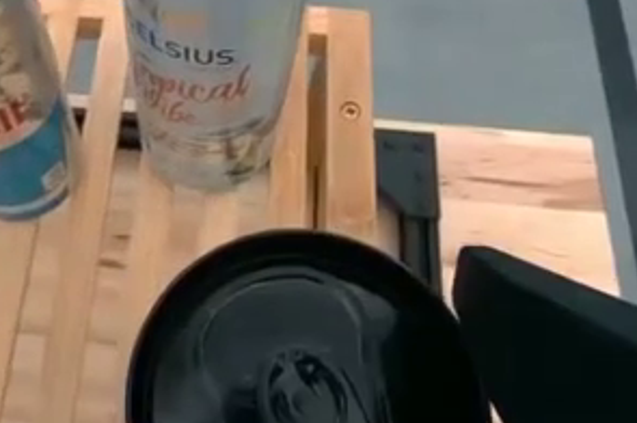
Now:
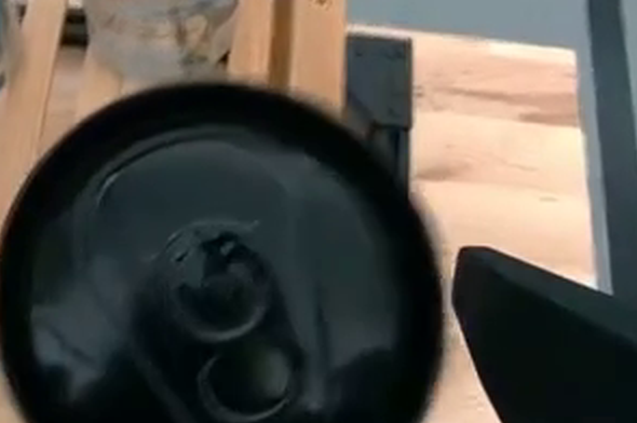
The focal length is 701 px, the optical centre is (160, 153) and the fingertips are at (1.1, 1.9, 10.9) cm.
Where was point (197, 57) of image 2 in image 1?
[243, 167]
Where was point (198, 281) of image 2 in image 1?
[288, 393]
